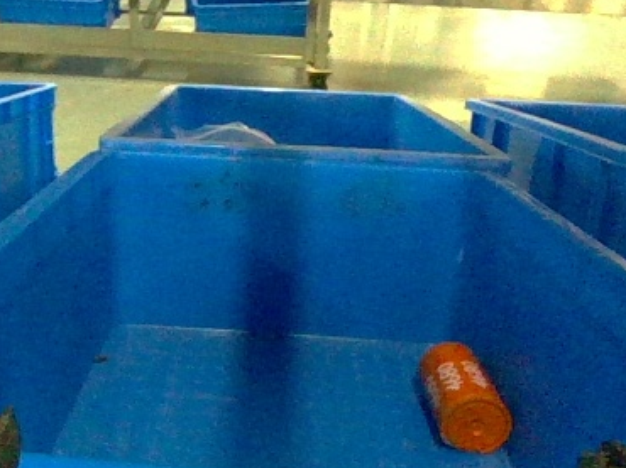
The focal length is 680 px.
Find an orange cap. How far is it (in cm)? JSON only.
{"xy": [471, 416], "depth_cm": 44.6}
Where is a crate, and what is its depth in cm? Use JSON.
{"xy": [596, 163], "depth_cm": 62.9}
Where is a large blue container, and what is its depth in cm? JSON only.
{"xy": [200, 325], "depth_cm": 60.0}
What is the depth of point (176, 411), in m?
0.494
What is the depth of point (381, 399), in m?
0.516
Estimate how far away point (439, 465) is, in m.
0.447
